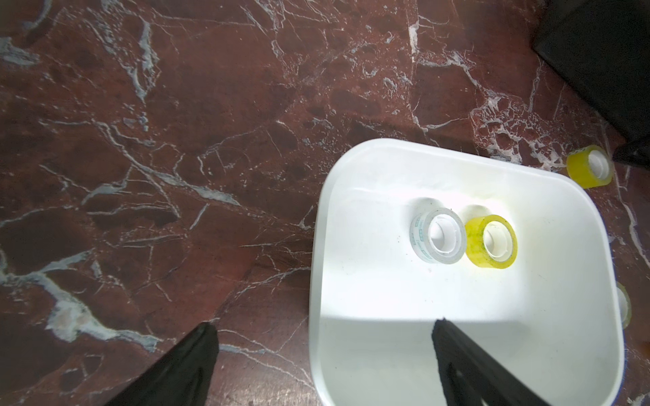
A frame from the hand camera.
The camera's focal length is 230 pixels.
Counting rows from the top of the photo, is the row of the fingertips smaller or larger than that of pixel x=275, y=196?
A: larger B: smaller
A

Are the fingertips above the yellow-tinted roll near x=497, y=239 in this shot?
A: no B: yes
A

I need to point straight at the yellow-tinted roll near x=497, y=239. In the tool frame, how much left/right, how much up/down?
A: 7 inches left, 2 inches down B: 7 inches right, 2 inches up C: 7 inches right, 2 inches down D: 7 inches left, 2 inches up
C

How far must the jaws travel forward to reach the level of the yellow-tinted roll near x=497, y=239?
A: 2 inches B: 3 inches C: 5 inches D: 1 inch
C

